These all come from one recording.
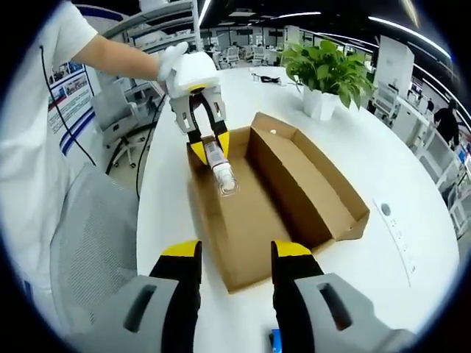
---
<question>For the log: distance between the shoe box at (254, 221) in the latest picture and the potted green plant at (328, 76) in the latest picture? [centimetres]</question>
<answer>50.1 centimeters</answer>
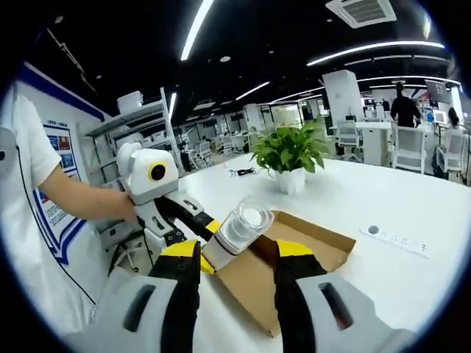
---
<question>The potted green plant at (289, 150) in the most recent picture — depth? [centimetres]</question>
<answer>62.7 centimeters</answer>
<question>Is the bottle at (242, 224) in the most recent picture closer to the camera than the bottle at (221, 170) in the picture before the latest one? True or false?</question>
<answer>true</answer>
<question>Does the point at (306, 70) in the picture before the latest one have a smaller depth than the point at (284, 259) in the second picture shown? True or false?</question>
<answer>false</answer>
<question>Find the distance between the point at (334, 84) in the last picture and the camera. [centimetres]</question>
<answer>382.6 centimeters</answer>
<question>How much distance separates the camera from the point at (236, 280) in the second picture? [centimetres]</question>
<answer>33.8 centimeters</answer>
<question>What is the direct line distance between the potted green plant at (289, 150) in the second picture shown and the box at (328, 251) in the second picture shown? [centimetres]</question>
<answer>43.3 centimeters</answer>
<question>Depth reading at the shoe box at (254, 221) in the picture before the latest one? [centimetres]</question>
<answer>28.6 centimeters</answer>
